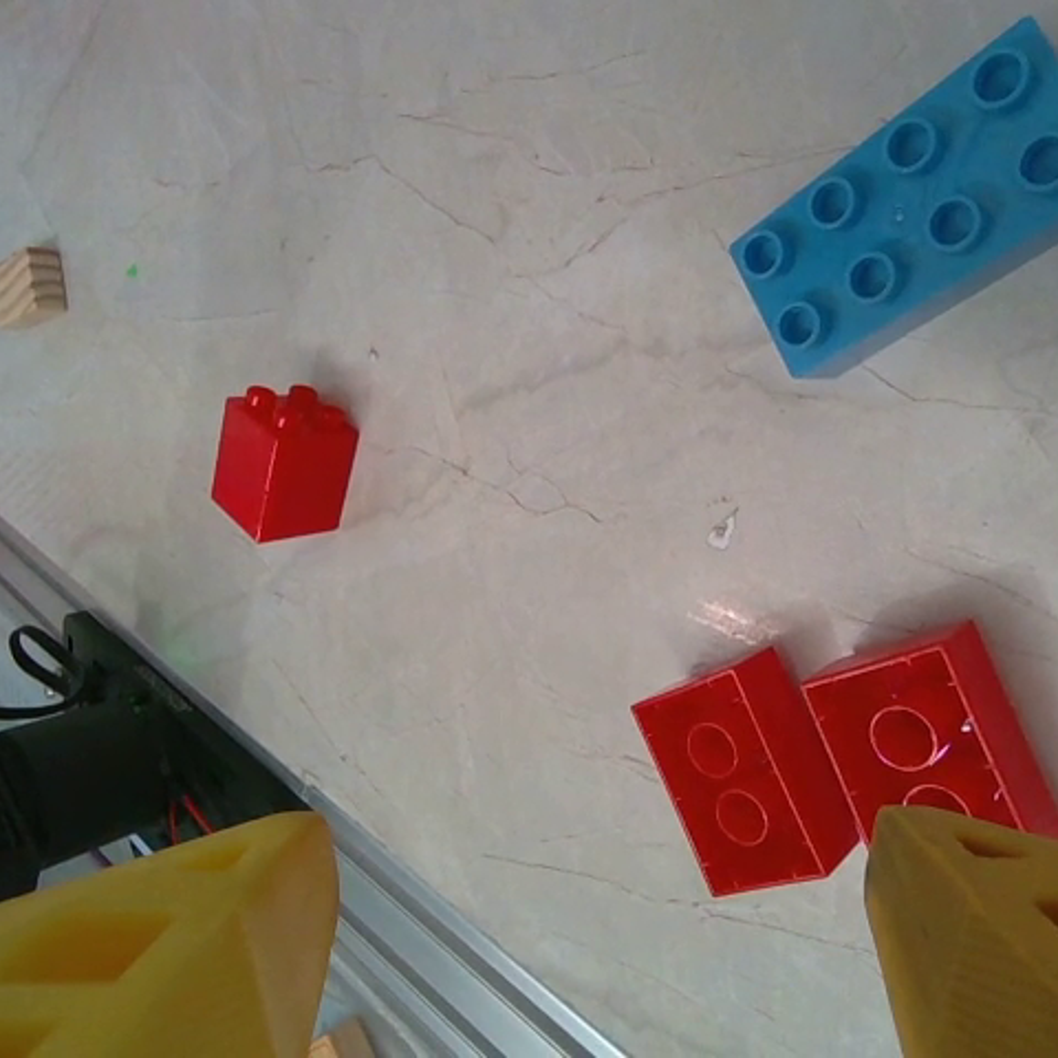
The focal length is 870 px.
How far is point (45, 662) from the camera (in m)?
0.49
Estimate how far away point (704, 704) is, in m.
0.20
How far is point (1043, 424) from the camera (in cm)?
16.3
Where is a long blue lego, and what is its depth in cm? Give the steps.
Position in the image: (926, 197)
Opposite edges: (875, 132), (972, 295)
Size in the image = √((972 − 875)² + (295 − 132)²) = 190 px
Actual size ≈ 3.4 cm
Depth = focal length × actual size ÷ size in the image = 870 × 3.4 ÷ 190 = 15.6 cm
